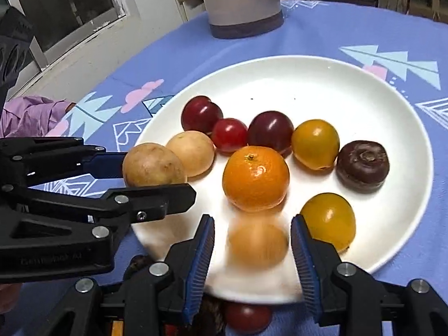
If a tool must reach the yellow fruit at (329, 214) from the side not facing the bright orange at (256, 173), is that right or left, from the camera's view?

right

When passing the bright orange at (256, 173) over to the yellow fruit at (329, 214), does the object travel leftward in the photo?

no

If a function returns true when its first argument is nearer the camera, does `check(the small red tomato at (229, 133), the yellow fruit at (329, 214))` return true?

no

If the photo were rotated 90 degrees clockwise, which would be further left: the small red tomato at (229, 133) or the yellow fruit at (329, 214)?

the yellow fruit

